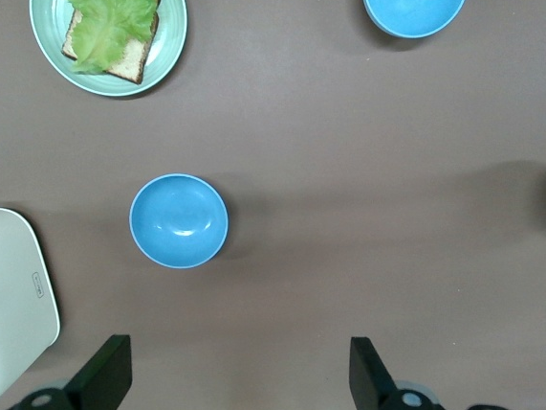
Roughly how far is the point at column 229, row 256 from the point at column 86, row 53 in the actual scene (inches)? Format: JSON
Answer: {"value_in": 13.5}
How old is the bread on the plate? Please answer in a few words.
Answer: The photograph cannot show this.
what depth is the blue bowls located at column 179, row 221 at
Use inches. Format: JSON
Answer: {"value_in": 21.6}
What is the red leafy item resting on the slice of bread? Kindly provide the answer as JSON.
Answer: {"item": "lettuce-like leaf", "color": "green", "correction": "The leafy item on the bread is green, not red."}
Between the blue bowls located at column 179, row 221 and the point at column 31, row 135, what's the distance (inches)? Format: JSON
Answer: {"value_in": 9.6}
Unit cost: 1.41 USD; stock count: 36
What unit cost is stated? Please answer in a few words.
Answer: 1.41 USD
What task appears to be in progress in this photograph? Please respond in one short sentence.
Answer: A robot or hand-held gripper appears to be assembling a sandwich or handling tableware.
